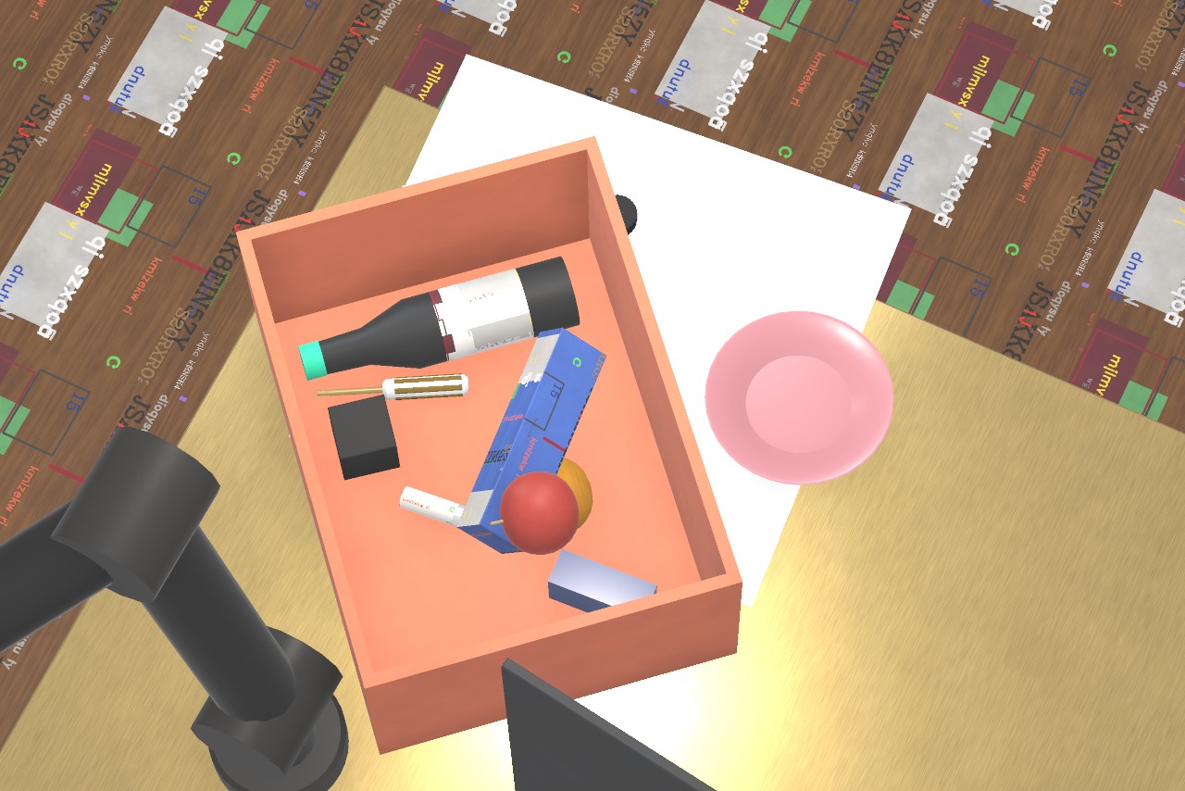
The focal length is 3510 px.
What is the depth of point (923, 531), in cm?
288.8
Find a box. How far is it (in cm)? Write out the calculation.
Location: (533, 428)
Edges: (499, 426), (563, 454)
Size in the image = sqrt((563 - 499)^2 + (454 - 426)^2) = 70 px
Physical size ≈ 5.7 cm
Depth = focal length * physical size / size in the image = 3510 * 5.7 / 70 = 285.8 cm
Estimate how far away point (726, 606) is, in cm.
273.3
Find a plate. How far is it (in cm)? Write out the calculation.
Location: (799, 397)
Edges: (706, 391), (892, 404)
Size in the image = sqrt((892 - 706)^2 + (404 - 391)^2) = 186 px
Physical size ≈ 15.5 cm
Depth = focal length * physical size / size in the image = 3510 * 15.5 / 186 = 292.5 cm
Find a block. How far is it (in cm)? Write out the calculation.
Location: (364, 437)
Edges: (355, 401), (372, 472)
Size in the image = sqrt((372 - 355)^2 + (472 - 401)^2) = 73 px
Physical size ≈ 6.1 cm
Depth = focal length * physical size / size in the image = 3510 * 6.1 / 73 = 293.3 cm
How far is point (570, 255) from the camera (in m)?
2.985
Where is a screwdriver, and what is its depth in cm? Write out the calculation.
Location: (412, 387)
Edges: (317, 393), (467, 384)
Size in the image = sqrt((467 - 317)^2 + (393 - 384)^2) = 150 px
Physical size ≈ 12.5 cm
Depth = focal length * physical size / size in the image = 3510 * 12.5 / 150 = 292.5 cm
